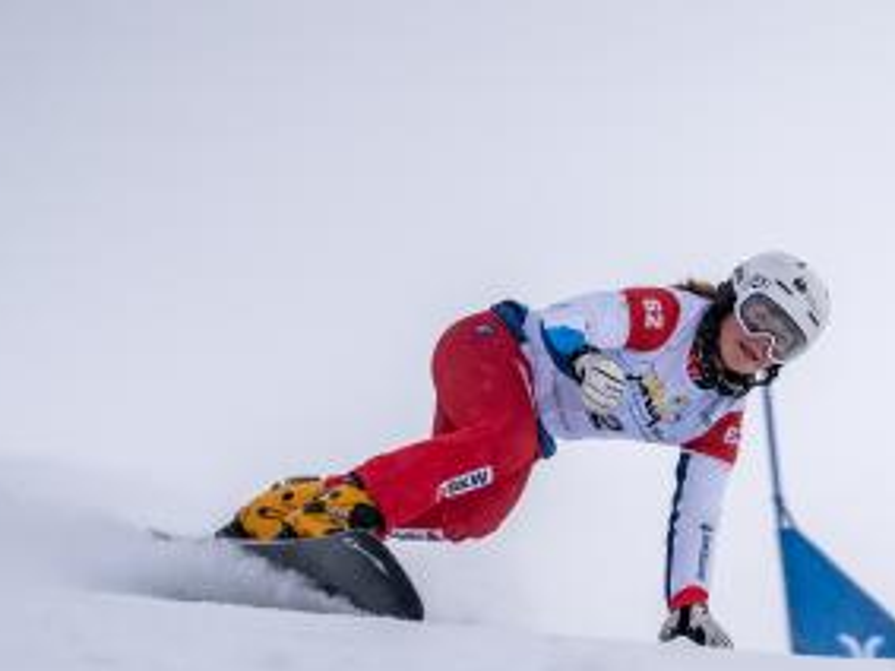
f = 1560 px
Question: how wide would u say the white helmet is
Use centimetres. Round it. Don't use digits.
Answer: Twenty-two centimetres

